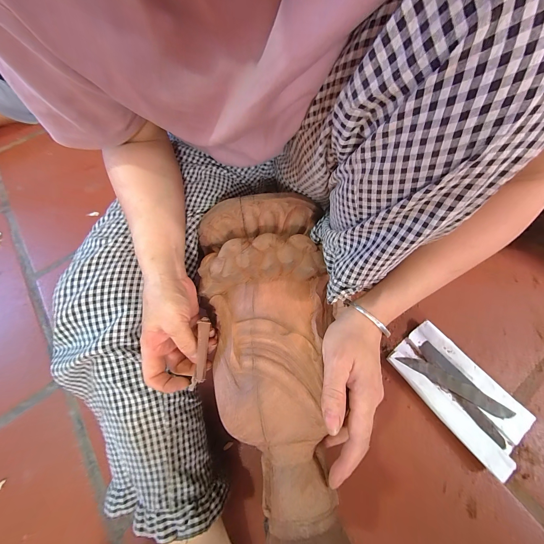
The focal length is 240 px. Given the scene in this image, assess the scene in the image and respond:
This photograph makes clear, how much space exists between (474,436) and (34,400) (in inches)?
29.26

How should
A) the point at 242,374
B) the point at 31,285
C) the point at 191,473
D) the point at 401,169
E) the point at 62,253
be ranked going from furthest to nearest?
the point at 62,253
the point at 31,285
the point at 191,473
the point at 242,374
the point at 401,169

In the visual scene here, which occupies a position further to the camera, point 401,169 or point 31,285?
point 31,285

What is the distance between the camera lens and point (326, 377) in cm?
22.0

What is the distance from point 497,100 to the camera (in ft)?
0.338

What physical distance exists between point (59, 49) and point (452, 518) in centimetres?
67.1

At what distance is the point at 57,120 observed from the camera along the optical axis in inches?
9.08

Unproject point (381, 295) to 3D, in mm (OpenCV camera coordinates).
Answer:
(113, 24, 243)

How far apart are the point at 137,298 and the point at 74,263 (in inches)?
3.48

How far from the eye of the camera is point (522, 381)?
0.410 meters

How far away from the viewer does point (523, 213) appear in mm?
220

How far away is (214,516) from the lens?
28.7 centimetres

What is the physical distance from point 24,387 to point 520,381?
0.921m

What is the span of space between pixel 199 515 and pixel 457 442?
0.390m

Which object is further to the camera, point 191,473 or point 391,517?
point 391,517

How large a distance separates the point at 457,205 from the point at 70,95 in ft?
1.045

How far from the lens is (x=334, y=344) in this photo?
0.228m

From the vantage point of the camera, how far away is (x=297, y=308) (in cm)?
26.8

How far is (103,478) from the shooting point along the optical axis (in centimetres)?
37.5

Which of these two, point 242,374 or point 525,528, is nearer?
point 242,374

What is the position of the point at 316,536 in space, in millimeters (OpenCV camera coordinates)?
(35, 207, 184)

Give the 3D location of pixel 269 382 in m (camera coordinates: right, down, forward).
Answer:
(-0.002, 0.107, 0.227)

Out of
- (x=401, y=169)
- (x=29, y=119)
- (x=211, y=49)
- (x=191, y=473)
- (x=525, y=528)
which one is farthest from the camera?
(x=29, y=119)
